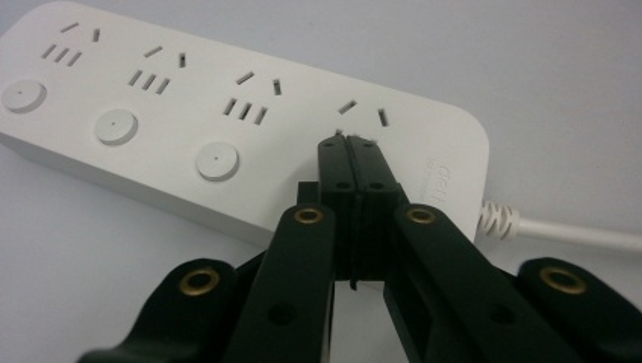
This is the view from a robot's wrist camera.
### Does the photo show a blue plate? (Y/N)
N

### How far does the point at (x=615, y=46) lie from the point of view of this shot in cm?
Roughly 17.4 cm.

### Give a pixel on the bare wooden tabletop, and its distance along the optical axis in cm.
There isn't a bare wooden tabletop in this view.

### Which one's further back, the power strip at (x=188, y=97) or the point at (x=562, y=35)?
The point at (x=562, y=35) is deeper.

